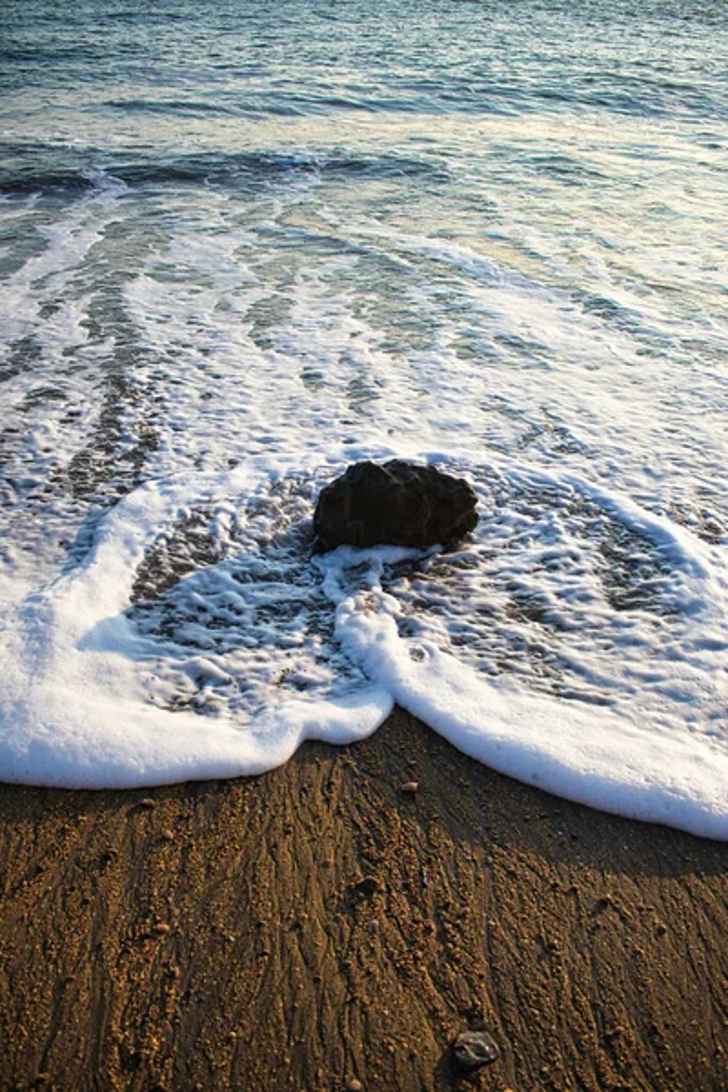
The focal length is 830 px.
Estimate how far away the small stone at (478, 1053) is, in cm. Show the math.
Edge pixels: (451, 1051), (499, 1051)
True span ≈ 10.8 cm
Span in pixels = 499 - 451 = 48 px
Distance = focal length · true span / span in pixels = 830 · 10.8 / 48 = 186.8 cm
